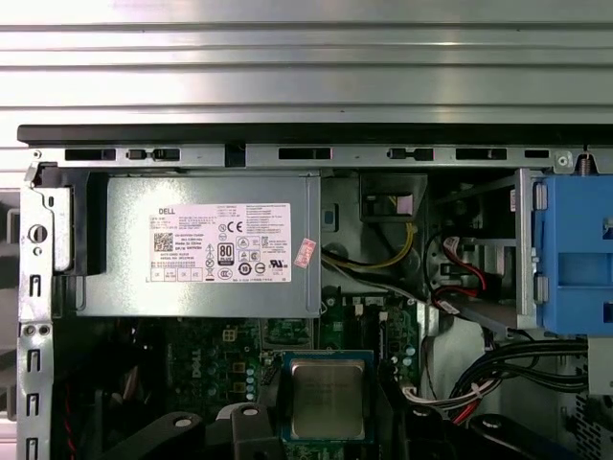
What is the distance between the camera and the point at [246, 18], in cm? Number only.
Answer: 36.5
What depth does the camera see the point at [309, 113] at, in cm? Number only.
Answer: 36.5
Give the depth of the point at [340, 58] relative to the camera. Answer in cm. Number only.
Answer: 36.5
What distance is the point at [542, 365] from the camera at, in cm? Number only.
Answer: 34.0
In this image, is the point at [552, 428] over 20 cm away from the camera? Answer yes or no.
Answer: Yes
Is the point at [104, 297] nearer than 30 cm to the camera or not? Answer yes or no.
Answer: Yes
